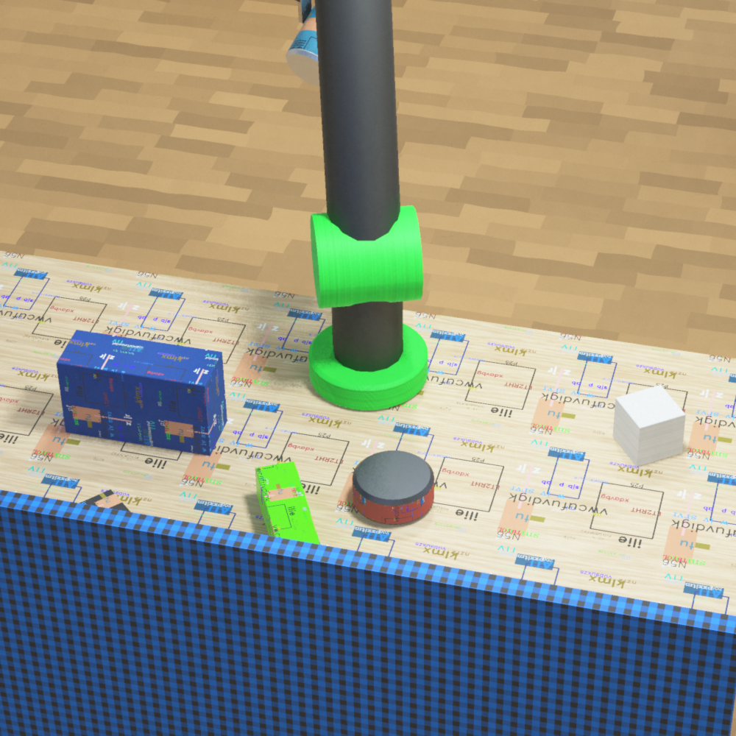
**Say the depth of the can at column 393, row 487.**
222 centimeters

**Say the depth of the box at column 143, row 391.**
228 centimeters

**Say the depth of the block at column 648, row 425.**
226 centimeters

**Say the depth of pixel column 59, row 712.**
200 centimeters

**Say the depth of pixel column 294, row 500.**
220 centimeters

**Say the depth of pixel column 414, row 479.**
223 centimeters

**depth from camera for pixel column 414, row 306**
365 centimeters

